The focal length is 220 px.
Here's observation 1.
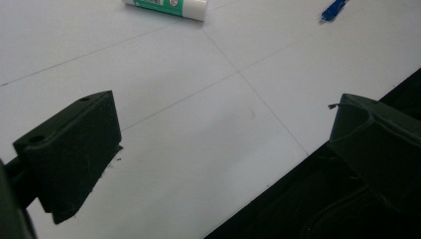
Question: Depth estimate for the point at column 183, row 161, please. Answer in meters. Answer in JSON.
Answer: {"answer_m": 0.179}

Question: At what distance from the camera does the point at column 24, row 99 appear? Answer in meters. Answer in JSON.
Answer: {"answer_m": 0.185}

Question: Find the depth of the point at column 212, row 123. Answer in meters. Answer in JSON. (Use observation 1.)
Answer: {"answer_m": 0.197}

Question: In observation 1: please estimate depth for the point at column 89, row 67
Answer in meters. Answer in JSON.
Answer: {"answer_m": 0.208}

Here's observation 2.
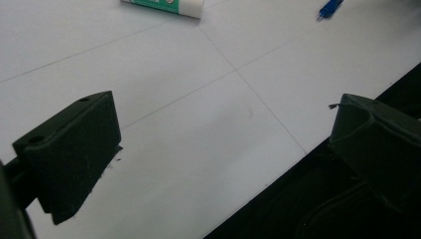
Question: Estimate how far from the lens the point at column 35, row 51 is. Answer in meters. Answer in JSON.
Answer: {"answer_m": 0.203}

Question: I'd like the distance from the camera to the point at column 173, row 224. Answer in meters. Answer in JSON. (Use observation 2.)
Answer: {"answer_m": 0.156}

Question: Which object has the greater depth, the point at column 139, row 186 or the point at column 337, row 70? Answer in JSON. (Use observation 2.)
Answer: {"answer": "point at column 337, row 70"}

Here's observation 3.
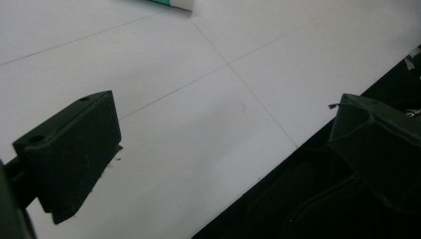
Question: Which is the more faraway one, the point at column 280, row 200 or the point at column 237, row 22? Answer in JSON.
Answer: {"answer": "point at column 237, row 22"}

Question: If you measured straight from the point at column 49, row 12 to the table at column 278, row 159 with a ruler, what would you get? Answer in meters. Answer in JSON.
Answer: {"answer_m": 0.259}

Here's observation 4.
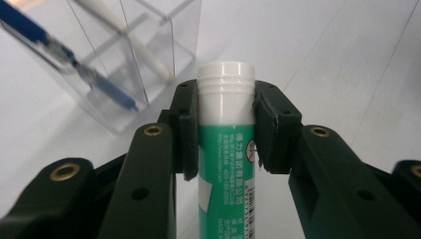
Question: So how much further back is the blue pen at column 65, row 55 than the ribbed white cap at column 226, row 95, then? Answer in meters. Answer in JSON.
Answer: {"answer_m": 0.052}

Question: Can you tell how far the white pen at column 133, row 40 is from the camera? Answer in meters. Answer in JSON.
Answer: {"answer_m": 0.139}

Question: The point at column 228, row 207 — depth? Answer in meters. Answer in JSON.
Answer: {"answer_m": 0.089}

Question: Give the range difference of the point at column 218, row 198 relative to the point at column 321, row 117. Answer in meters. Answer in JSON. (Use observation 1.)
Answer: {"answer_m": -0.047}

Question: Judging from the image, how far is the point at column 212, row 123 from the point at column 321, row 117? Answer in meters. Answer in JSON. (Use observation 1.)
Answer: {"answer_m": 0.112}

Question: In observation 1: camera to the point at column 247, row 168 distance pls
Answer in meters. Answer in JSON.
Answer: {"answer_m": 0.183}

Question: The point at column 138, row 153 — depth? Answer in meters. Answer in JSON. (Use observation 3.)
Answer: {"answer_m": 0.170}

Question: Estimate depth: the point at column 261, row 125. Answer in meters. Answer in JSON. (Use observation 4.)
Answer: {"answer_m": 0.090}

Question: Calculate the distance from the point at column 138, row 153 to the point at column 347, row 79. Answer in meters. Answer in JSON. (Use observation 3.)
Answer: {"answer_m": 0.242}

